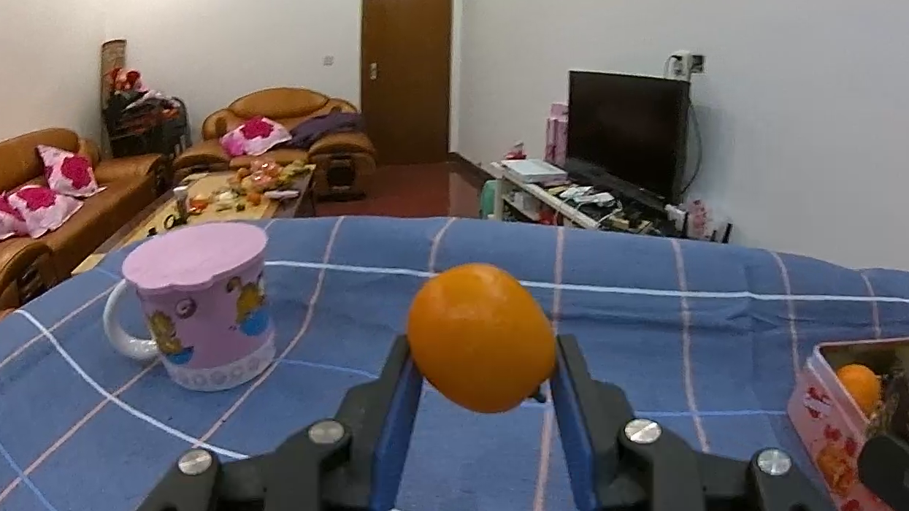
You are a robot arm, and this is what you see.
If you swept your gaze across the photo from one side edge to the other, which edge, right or left, should you start from to reach the blue checked cloth at (661, 333) as late as possible?
A: right
B: left
B
Reading the image from its right edge, does the pink mug come later than the TV?
A: no
B: yes
B
To slide the TV away from the centre of the photo, which side of it should you push on, right or left?
A: right
B: left
B
Swiping on a touchscreen showing this image from the pink mug straight over to the orange at (479, 333), would the swipe go right or left?
A: left
B: right
B
If you set aside whichever of the pink mug and the TV is farther from the camera, is the TV what remains?
A: yes
B: no
B
Does the pink mug fail to be farther from the camera than the TV?
A: yes
B: no
A
